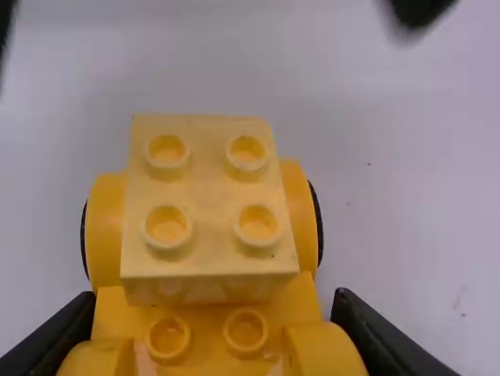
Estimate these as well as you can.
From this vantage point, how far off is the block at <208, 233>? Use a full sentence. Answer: The distance from the camera to the block at <208, 233> comes out to 7.2 cm.
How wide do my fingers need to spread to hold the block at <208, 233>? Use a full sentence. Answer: From the image, the width of the block at <208, 233> is estimated at 3.3 cm.
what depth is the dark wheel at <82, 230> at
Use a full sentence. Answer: The estimated depth of the dark wheel at <82, 230> from the camera is 9.6 cm.
